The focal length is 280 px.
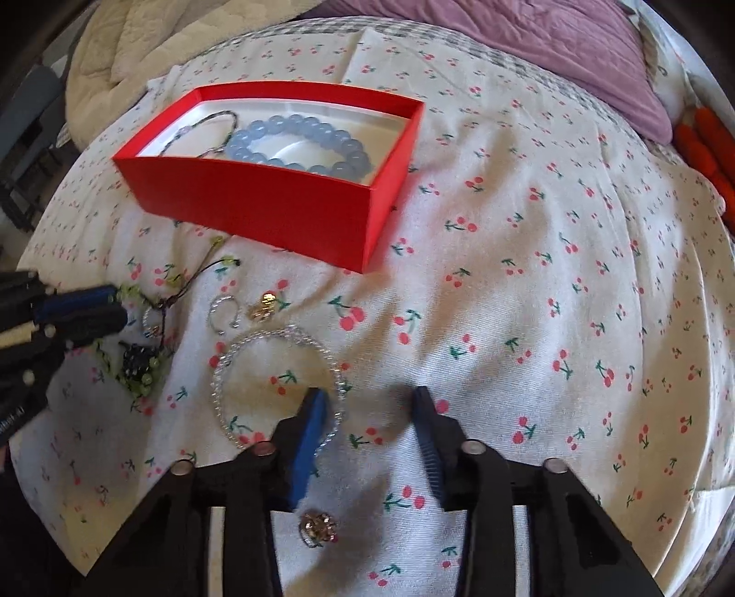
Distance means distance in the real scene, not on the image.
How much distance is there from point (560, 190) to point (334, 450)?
0.735ft

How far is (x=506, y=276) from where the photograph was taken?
0.136 meters

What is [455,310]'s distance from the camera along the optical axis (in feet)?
0.422

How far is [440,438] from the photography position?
0.084 meters

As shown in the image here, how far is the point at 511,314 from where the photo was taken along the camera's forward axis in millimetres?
127

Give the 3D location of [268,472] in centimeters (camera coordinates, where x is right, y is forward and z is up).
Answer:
(-2.9, 6.9, -4.3)

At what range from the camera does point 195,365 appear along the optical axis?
0.119 metres

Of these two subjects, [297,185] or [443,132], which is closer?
[297,185]

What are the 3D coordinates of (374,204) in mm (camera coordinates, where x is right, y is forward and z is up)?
(2, 99, 44)

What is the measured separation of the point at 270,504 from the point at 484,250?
5.95 inches

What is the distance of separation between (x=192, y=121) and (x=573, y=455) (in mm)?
319

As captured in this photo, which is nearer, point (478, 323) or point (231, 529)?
point (231, 529)

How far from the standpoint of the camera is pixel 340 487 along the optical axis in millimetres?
103

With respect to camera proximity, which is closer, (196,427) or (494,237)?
(196,427)

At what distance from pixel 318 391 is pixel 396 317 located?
0.047 metres

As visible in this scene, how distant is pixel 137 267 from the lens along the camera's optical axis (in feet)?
0.440

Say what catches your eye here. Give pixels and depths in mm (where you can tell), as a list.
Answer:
- clear bracelet (275, 381)
- red box (257, 202): 111 mm

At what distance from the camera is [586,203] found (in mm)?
158
